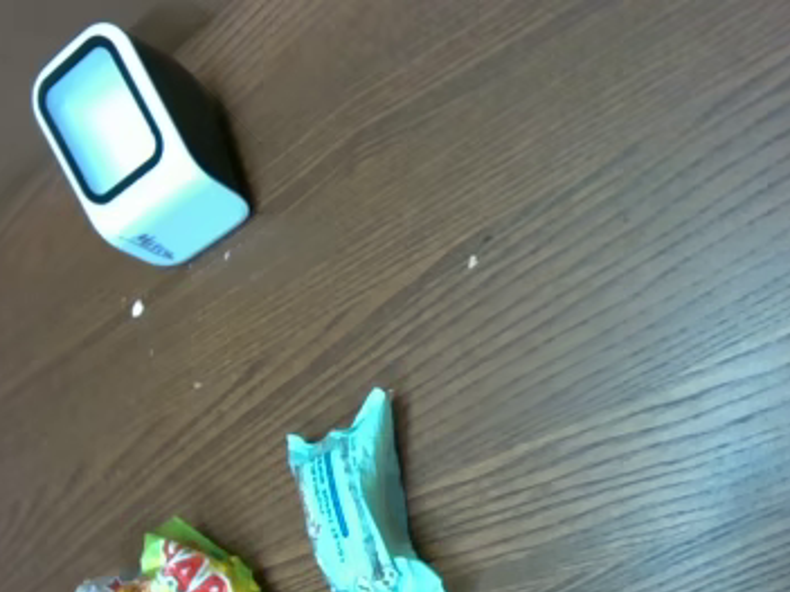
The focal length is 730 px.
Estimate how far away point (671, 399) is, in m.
0.354
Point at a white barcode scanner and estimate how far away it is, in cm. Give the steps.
Location: (131, 120)
Endpoints: (73, 187), (208, 97)
Size in the image = √((208 − 73)² + (187 − 97)²) = 162 px
Real size ≈ 10.5 cm
Distance from the camera = focal length × real size ÷ size in the image = 730 × 10.5 ÷ 162 = 47.3 cm
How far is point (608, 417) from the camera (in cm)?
36.7
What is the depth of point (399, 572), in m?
0.368
